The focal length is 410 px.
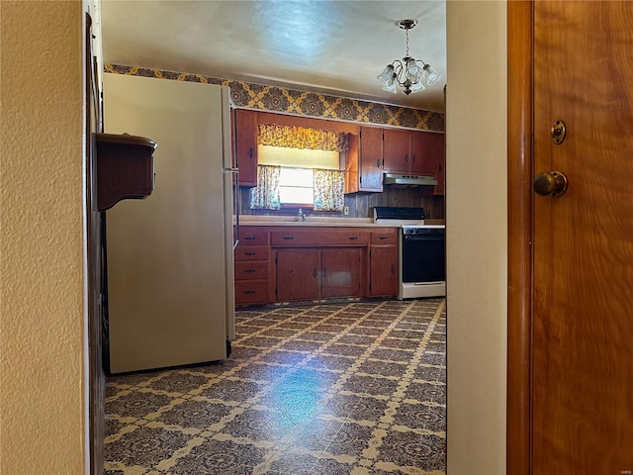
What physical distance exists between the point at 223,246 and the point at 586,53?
208 centimetres

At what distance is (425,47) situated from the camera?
3.65 metres

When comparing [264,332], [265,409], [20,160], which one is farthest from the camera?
[264,332]

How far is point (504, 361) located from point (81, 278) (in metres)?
0.83

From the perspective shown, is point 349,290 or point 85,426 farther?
point 349,290

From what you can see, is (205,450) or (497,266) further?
(205,450)

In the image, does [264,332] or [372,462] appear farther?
[264,332]

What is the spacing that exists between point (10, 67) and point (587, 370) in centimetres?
101

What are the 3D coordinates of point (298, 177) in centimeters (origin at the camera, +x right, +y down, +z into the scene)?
(-22, -73, 495)

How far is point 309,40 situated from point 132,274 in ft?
7.92

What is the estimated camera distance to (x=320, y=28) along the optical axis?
3.23 m

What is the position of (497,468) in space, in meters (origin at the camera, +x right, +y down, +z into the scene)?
(0.40, 0.51, 0.90)

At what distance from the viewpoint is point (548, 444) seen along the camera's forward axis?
0.77 m

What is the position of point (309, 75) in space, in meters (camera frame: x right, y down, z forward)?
(-0.08, -1.71, 4.30)

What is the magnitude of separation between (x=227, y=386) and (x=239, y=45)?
2853 mm

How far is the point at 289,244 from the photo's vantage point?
4.24 meters

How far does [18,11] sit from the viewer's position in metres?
0.57

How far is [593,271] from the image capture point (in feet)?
2.22

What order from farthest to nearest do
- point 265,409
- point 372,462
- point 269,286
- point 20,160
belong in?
point 269,286 → point 265,409 → point 372,462 → point 20,160

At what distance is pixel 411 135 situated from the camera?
5250 mm

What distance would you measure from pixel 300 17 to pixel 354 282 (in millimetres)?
2685

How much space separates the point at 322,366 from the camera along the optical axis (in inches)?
92.9

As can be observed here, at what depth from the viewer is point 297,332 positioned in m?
3.22
